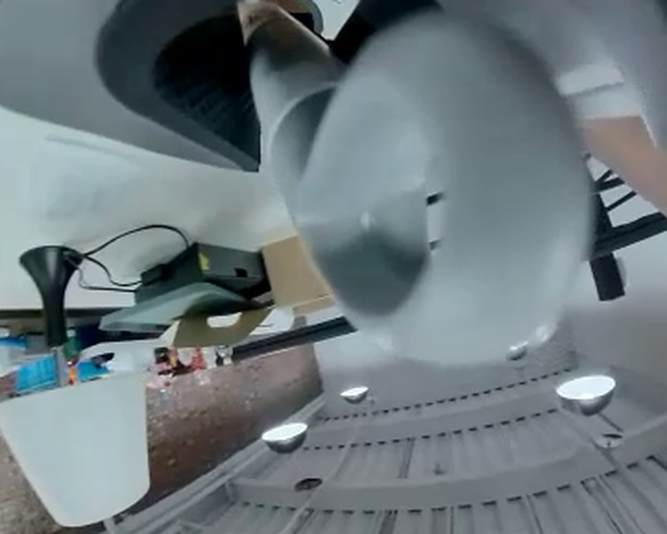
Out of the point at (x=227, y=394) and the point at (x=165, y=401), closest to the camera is the point at (x=165, y=401).
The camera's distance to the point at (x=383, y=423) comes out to 4.3 m.
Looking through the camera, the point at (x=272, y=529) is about 2.3 m away.
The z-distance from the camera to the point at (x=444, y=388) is 5.0 m.
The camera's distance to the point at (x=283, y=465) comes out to 4.0 m.
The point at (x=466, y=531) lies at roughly 1.8 m from the camera.
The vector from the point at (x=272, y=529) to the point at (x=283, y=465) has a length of 1.8 m.
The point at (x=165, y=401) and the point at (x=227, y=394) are 1.2 m apart.
